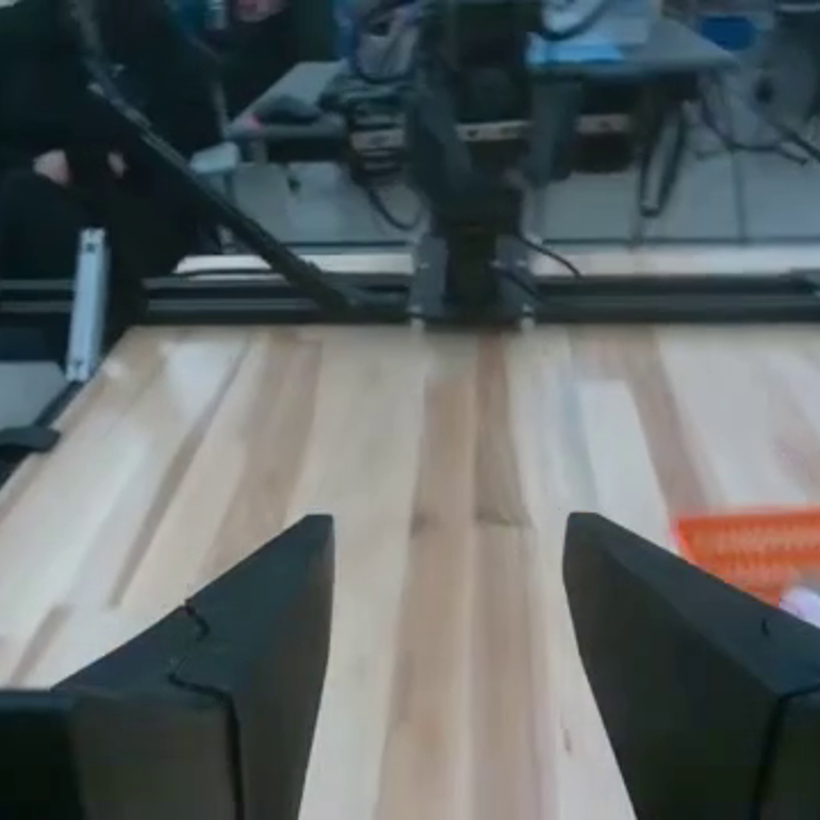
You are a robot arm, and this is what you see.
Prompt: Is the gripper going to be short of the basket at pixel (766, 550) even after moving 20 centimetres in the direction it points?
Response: Yep

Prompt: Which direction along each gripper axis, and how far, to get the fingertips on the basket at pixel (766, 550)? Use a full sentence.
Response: In the gripper's own frame, the offset from the fingertips to the basket at pixel (766, 550) is 8.3 inches to the right, 6.5 inches down and 10.7 inches forward.

